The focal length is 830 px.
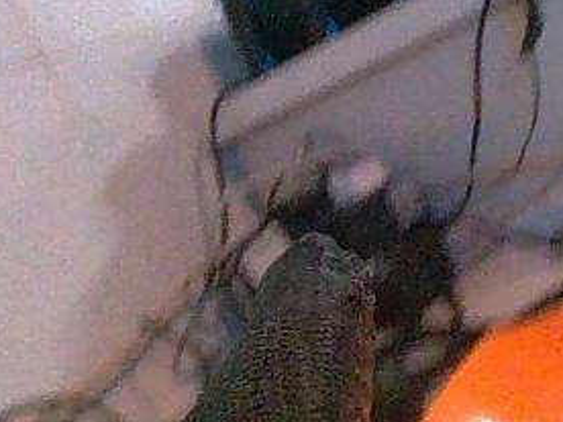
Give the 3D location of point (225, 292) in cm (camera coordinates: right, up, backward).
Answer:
(-4.4, -6.9, -69.5)

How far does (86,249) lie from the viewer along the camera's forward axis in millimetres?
731

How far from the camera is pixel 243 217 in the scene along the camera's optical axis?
770mm

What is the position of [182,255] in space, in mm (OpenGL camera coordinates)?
(-88, -43, -783)

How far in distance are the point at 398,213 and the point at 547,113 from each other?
143 mm

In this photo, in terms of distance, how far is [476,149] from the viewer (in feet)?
2.199

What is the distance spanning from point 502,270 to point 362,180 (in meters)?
0.135

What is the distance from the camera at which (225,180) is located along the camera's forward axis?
0.834 m

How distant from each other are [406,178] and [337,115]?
0.108 m

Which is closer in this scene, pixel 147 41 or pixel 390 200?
pixel 390 200

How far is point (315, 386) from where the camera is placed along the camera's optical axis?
7.2cm

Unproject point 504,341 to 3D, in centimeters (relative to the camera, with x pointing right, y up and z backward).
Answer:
(9.9, -5.9, -35.4)

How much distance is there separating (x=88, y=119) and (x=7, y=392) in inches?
9.60

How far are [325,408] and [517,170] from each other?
61.2 centimetres

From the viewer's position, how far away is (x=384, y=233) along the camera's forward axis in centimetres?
64.9

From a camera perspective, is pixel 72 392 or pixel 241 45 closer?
pixel 72 392

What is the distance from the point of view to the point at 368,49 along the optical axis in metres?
0.693

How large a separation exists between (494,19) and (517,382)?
14.05 inches

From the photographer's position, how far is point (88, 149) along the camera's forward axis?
29.66 inches

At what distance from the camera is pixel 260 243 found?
66.6cm
